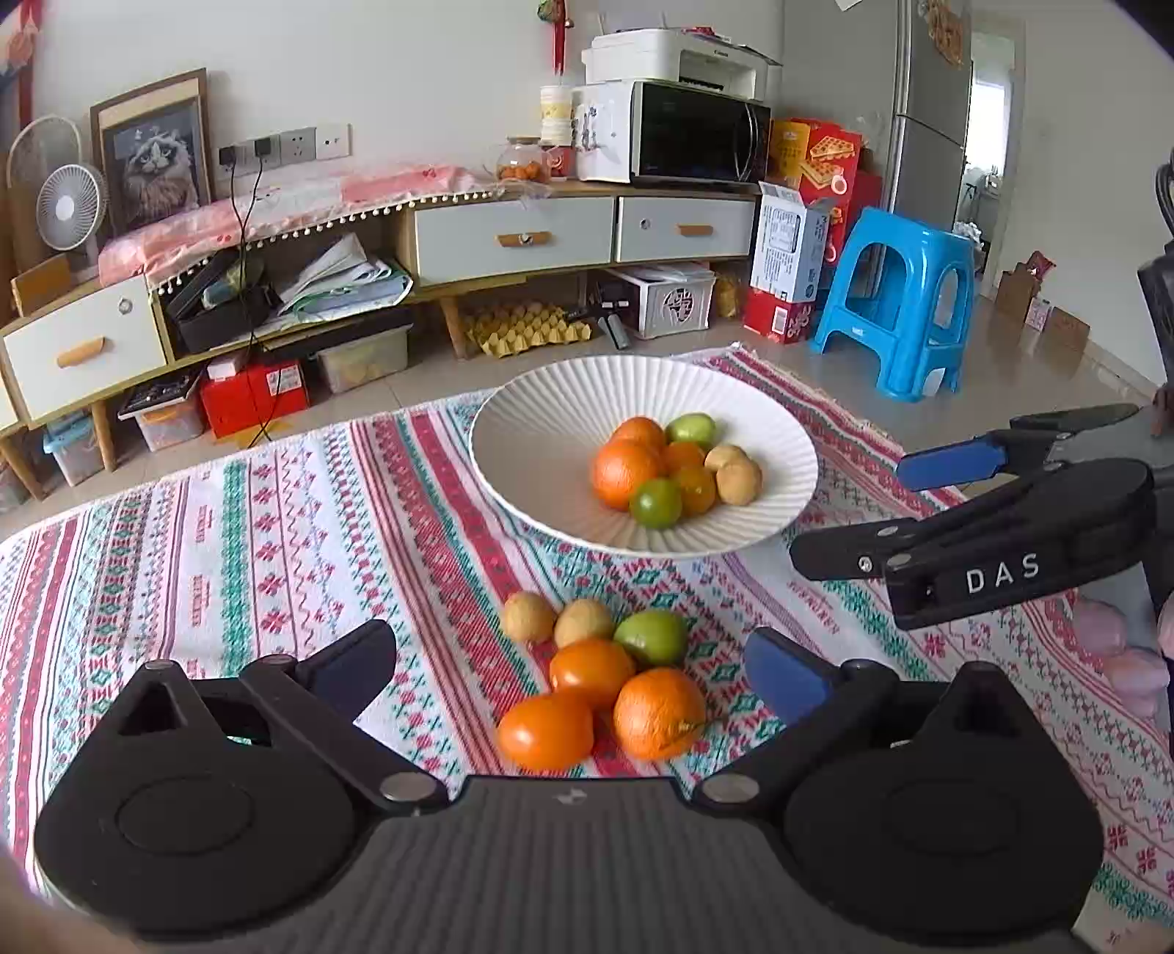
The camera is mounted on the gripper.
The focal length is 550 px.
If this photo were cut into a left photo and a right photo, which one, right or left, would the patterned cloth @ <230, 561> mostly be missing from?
right
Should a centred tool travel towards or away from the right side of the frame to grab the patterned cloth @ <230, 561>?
away from
